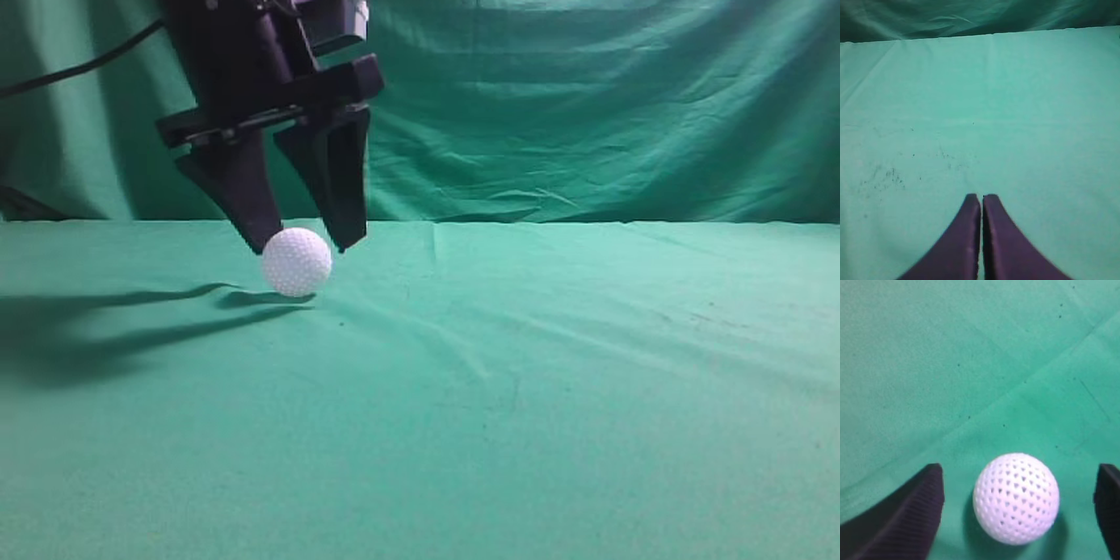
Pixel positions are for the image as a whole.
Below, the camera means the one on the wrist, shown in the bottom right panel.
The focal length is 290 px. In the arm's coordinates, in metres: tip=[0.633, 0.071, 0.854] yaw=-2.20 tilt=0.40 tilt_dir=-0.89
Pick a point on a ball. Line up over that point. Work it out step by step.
Ball: at (1015, 499)
Spot straight below the gripper: (1022, 485)
Error right in the picture ~ -0.002 m
Error up in the picture ~ -0.005 m
Picture right, in the arm's axes = (cos(yaw), sin(yaw)) = (cos(-2.20), sin(-2.20)) = (-0.589, -0.808)
Picture up, in the arm's axes = (-sin(yaw), cos(yaw)) = (0.808, -0.589)
Move = error right * picture right + error up * picture up = -0.002 * (-0.589, -0.808) + (-0.005) * (0.808, -0.589) = (-0.003, 0.005) m
Target = tip + move = (0.633, 0.071) + (-0.003, 0.005) = (0.630, 0.076) m
Distance to move = sqrt((-0.003)**2 + 0.005**2) = 0.006 m
Lined up before moving (within 0.02 m)? 0.006 < 0.02, so yes
